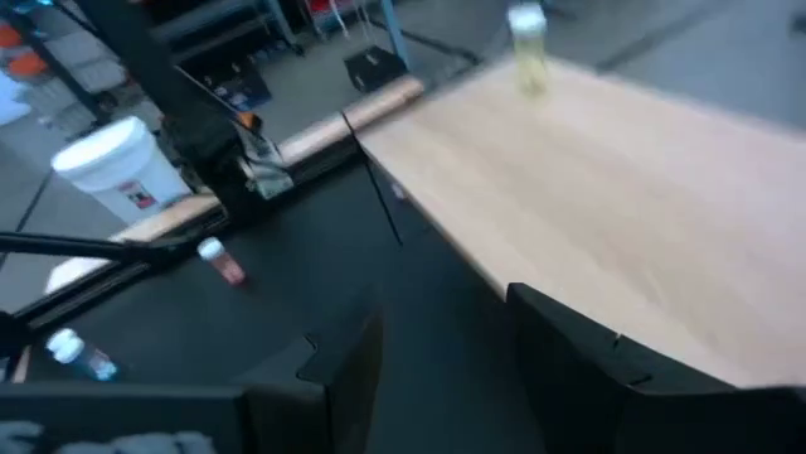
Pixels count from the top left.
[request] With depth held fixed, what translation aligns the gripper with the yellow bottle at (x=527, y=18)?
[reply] 8.7cm to the right; 10.0cm up
